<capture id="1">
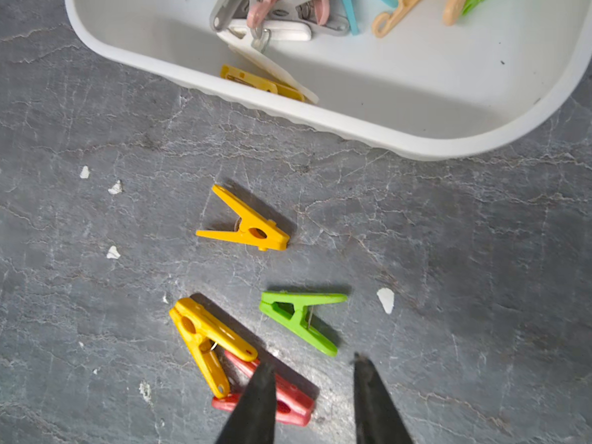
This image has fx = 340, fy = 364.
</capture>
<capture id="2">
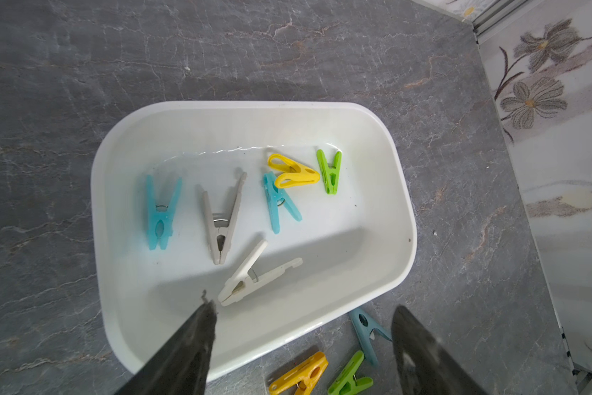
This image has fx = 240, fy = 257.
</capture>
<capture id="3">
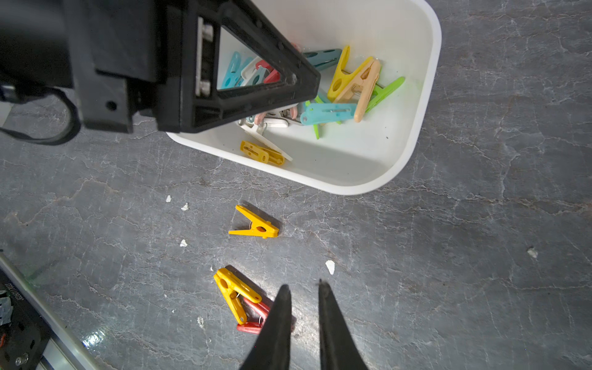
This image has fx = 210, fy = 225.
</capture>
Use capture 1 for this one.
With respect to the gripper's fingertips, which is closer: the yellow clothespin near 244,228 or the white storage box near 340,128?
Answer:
the white storage box
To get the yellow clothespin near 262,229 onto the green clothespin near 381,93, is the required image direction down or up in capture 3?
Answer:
up
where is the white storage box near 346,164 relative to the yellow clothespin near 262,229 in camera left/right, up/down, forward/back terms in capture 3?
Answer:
3.5 inches right; 2.6 inches up; 0.4 inches back
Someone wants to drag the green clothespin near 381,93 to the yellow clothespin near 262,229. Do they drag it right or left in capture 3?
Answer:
left
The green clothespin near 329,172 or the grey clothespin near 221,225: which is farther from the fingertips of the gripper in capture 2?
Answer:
the green clothespin
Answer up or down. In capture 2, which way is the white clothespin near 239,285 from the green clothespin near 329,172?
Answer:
down
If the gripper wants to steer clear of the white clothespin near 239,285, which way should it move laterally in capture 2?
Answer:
right
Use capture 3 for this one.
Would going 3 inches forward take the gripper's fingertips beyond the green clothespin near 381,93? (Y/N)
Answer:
N
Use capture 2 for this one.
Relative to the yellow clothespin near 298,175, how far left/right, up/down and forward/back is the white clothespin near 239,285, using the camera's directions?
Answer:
2.0 inches left; 3.6 inches down; 1.1 inches back
